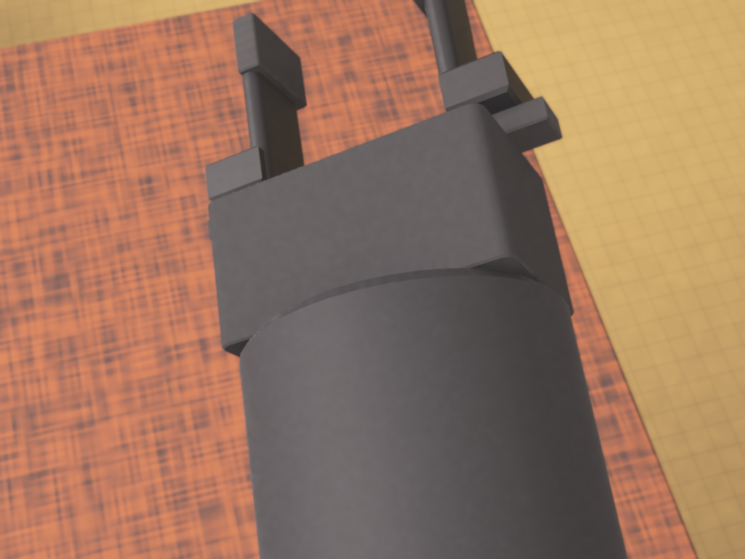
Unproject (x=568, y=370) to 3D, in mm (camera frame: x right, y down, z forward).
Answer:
(39, 18, 219)

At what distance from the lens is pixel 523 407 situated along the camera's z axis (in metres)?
0.205

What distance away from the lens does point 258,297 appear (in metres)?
0.237

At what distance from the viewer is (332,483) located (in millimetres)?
201

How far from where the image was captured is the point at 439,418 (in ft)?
0.654

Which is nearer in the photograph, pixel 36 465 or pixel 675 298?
pixel 36 465

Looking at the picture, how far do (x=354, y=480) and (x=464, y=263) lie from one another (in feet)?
0.161

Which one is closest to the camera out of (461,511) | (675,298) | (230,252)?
(461,511)

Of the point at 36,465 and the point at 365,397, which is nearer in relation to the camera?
the point at 365,397

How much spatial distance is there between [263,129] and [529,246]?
7.7cm

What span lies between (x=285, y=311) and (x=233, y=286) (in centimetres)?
2.4

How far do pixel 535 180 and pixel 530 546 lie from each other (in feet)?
0.312

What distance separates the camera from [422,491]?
7.65 inches

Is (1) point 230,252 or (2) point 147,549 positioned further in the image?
(2) point 147,549

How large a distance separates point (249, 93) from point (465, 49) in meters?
0.055

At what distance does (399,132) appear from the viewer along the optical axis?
0.233m

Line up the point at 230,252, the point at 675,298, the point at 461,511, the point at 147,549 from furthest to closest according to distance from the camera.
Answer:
the point at 675,298 → the point at 147,549 → the point at 230,252 → the point at 461,511

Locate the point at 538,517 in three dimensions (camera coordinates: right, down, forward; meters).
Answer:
(0.030, 0.043, 0.196)

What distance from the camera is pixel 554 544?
0.195m

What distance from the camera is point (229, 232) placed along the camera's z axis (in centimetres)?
24.5

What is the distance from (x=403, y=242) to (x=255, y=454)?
5.3 centimetres

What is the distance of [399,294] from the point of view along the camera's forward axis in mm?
209

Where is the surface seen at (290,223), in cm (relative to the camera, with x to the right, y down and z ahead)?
(-1.8, -1.2, 23.9)
